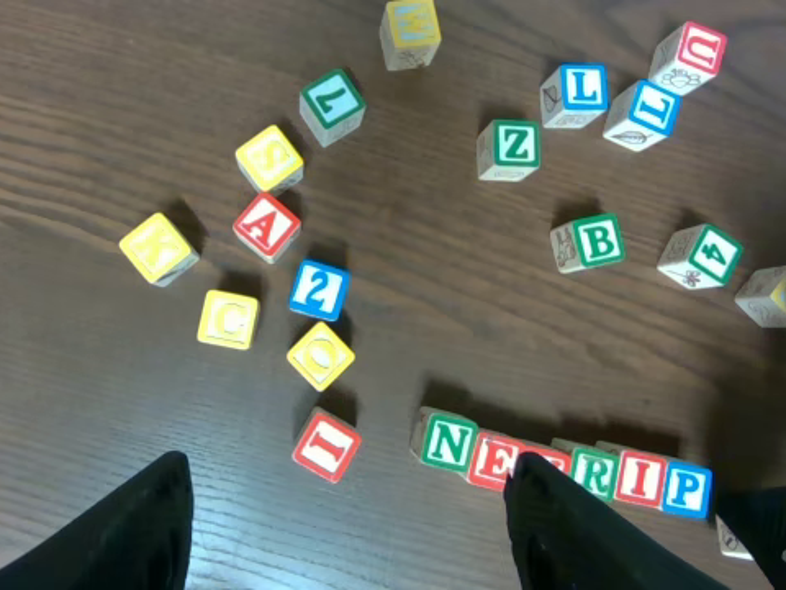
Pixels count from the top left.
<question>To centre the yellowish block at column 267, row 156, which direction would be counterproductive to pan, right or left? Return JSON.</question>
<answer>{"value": "right"}</answer>
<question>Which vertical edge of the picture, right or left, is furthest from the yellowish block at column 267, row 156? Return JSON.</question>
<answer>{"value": "right"}</answer>
